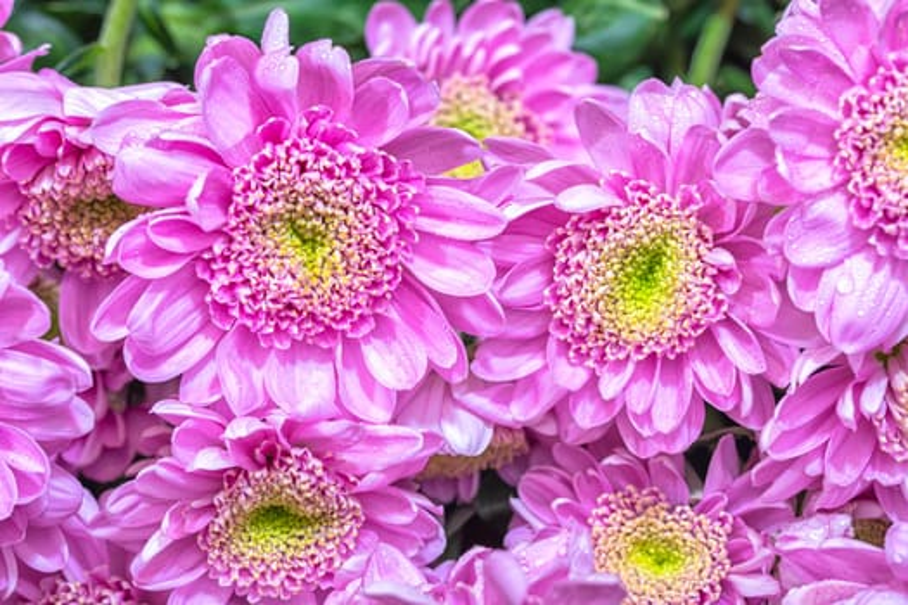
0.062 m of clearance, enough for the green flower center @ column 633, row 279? yes
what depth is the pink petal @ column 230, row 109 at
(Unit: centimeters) 35.2 cm
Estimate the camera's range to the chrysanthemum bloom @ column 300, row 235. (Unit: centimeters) 37.2 cm
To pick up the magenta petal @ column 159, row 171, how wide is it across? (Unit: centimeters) 1.2 cm
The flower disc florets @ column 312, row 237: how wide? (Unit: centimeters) 4.0 cm
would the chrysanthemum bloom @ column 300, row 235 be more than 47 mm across yes
